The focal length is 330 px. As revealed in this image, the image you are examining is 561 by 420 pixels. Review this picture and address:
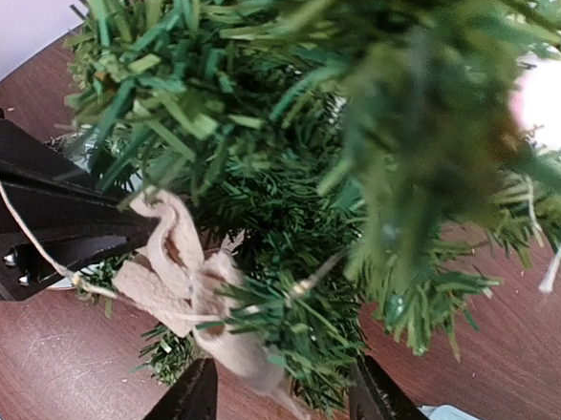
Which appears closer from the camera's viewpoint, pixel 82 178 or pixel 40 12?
pixel 82 178

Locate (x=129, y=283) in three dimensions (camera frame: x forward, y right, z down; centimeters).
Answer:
(11.6, -5.9, 2.9)

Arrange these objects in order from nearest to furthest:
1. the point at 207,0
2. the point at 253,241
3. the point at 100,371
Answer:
1. the point at 207,0
2. the point at 253,241
3. the point at 100,371

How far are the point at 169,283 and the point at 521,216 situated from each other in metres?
0.121

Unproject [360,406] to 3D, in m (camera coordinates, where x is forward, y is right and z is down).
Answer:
(0.086, 0.025, 0.061)

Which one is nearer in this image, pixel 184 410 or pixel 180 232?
pixel 184 410

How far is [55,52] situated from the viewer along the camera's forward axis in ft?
1.407

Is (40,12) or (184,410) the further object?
(40,12)

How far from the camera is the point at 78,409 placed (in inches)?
9.62

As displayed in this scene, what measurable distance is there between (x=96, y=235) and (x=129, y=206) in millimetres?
17

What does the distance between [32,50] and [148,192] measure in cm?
59.0

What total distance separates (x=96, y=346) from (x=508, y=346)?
0.521m

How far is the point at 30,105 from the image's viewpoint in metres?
0.377

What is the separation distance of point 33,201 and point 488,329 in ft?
1.591

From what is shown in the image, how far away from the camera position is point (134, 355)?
0.283 meters

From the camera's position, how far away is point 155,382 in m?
0.275

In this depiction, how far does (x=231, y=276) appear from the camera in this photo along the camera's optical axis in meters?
0.098

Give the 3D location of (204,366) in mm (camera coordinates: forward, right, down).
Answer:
(90, -23, 48)

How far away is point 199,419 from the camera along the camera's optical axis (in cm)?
7.8

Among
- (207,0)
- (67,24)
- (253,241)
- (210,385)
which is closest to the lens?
(207,0)

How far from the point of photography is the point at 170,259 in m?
0.112

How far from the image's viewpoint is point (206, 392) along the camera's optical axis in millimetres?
89

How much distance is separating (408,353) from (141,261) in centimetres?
32.8
